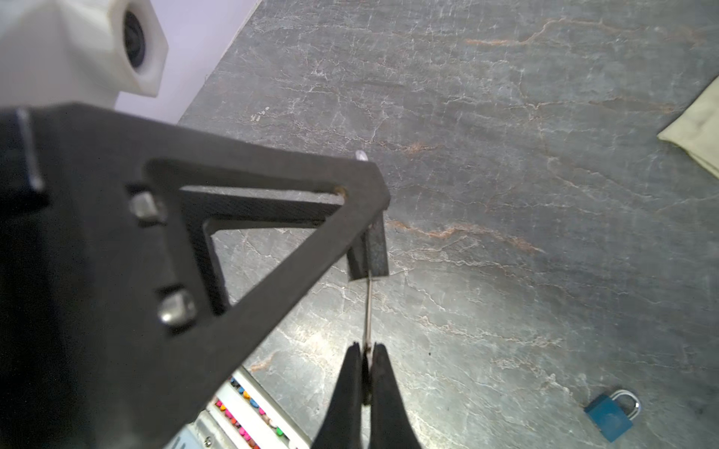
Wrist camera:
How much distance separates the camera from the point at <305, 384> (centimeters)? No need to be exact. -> Looks like 30 cm.
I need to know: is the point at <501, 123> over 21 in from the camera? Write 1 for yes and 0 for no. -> 0
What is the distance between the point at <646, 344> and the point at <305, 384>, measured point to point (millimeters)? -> Straight line: 344 mm.
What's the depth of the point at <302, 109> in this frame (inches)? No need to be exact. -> Approximately 16 in.
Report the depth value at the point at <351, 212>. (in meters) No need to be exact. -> Close to 0.08 m.
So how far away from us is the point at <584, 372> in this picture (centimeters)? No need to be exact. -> Somewhere near 24 cm.
